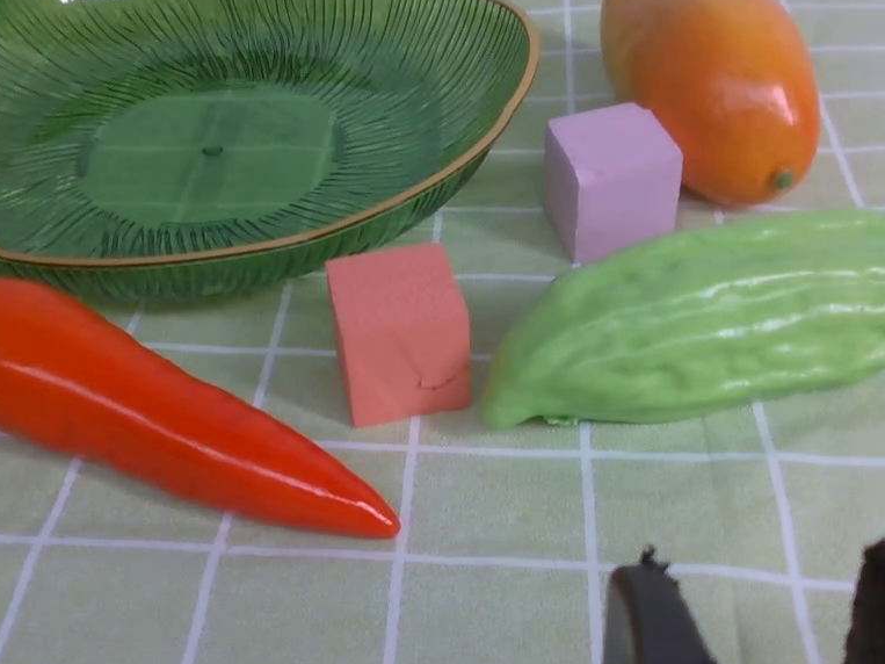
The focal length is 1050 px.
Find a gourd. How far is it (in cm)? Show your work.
Pixel: (718, 317)
Endpoints: (687, 230), (725, 408)
Apparent size = sqrt((725 - 687)^2 + (408 - 230)^2) = 182 px
Physical size: about 4.8 cm
Distance from the camera = focal length * physical size / apparent size = 1050 * 4.8 / 182 = 27.7 cm
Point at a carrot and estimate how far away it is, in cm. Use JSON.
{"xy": [144, 403], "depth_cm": 28.2}
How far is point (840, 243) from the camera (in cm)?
27.8
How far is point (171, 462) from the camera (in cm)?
27.9
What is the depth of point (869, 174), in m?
0.374
